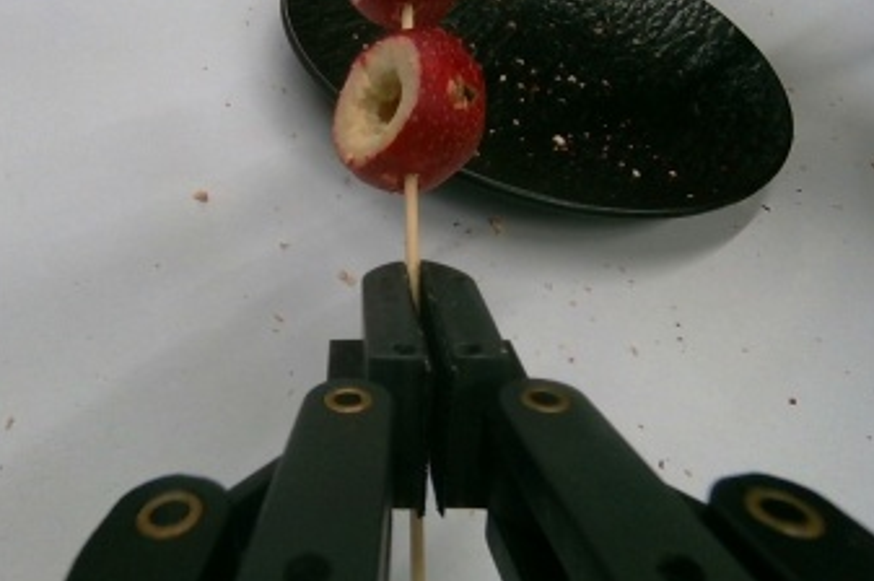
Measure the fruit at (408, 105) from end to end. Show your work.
Real size ~ 2.2 cm
Endpoints: (408, 29), (408, 172)
Apparent size = 172 - 29 = 143 px
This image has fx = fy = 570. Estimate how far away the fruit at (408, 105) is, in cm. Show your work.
Distance from the camera = focal length * real size / apparent size = 570 * 2.2 / 143 = 8.8 cm
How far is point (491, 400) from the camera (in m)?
0.073
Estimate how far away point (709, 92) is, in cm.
23.6
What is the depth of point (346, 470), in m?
0.059
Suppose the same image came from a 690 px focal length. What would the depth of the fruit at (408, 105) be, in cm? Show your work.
Distance from the camera = focal length * real size / apparent size = 690 * 2.2 / 143 = 10.6 cm
